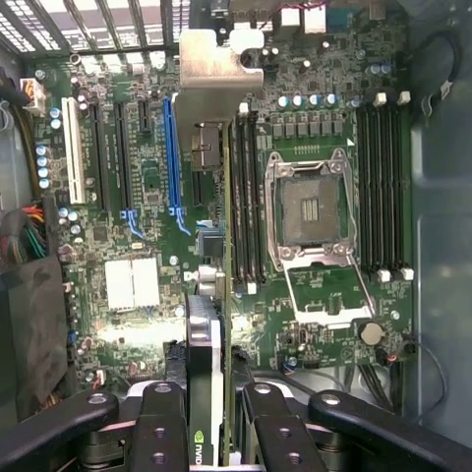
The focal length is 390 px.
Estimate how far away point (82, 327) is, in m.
0.342
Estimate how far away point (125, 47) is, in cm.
31.7
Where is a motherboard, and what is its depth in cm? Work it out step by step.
Position in the image: (320, 230)
Edge pixels: (59, 211), (408, 181)
Span in the image = √((408 − 59)² + (211 − 181)²) = 350 px
Real span ≈ 30.1 cm
Distance = focal length × real span / span in the image = 390 × 30.1 / 350 = 33.5 cm
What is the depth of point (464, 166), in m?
0.276
